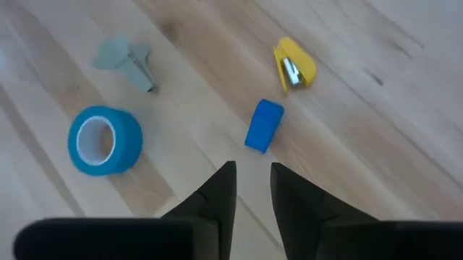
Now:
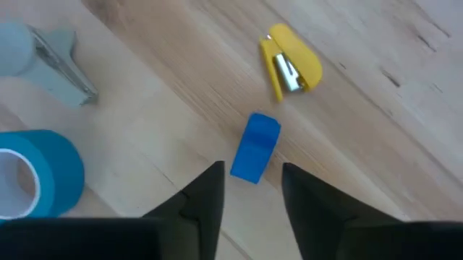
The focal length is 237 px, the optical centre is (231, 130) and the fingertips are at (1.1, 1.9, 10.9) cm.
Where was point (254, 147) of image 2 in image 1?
[262, 123]
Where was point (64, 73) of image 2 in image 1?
[141, 69]
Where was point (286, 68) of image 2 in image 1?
[290, 68]
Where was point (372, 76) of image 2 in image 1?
[359, 76]
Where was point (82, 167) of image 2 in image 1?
[141, 137]
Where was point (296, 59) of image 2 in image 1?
[298, 61]
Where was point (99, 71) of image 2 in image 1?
[162, 71]
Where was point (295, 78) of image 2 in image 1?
[296, 75]
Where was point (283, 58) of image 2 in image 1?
[288, 60]
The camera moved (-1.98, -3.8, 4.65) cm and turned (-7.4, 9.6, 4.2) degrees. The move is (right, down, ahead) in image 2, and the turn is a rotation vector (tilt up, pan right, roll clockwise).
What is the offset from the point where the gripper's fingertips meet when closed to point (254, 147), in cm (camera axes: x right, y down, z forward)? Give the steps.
In image 1: (262, 123)
Lens distortion: small
Without the rotation = (262, 123) rotated by (7.4, -9.6, -4.2) degrees = (221, 91)
Parallax in y = 91 - 147 = -56 px
Pixels from centre = 91 - 130 = -39 px
Depth = (focal length * move down - pixels from centre * move ahead) / parallax = (237 * (-3.8) - (-39) * 4.65) / (-56) = (-900.6 - (-181.35)) / (-56) = -719.25 / (-56) = 12.8 cm
Right of the camera = (x - centre x) * depth / focal length = (254 - 231) * 12.8 / 237 = 1.2 cm
Down from the camera = (y - centre y) * depth / focal length = (147 - 130) * 12.8 / 237 = 0.9 cm
From the fingertips = (right, down, depth) - fingertips = (1.2, 0.9, 12.8) - (1.1, 1.9, 10.9) = (0.1, -1.0, 1.9) cm
Is that point where the fingertips would close? no
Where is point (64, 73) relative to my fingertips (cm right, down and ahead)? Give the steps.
In image 1: (141, 69)
Lens distortion: small
Without the rotation = (141, 69) rotated by (7.4, -9.6, -4.2) degrees = (80, 37)
Parallax in y = 37 - 73 = -36 px
Pixels from centre = 37 - 130 = -93 px
Depth = (focal length * move down - pixels from centre * move ahead) / parallax = (237 * (-3.8) - (-93) * 4.65) / (-36) = (-900.6 - (-432.45)) / (-36) = -468.15 / (-36) = 13.0 cm
Right of the camera ~ -9.3 cm
Down from the camera ~ -3.2 cm
From the fingertips = (right, down, depth) - fingertips = (-9.3, -3.2, 13.0) - (1.1, 1.9, 10.9) = (-10.4, -5.1, 2.1) cm
Is that point where the fingertips would close? no
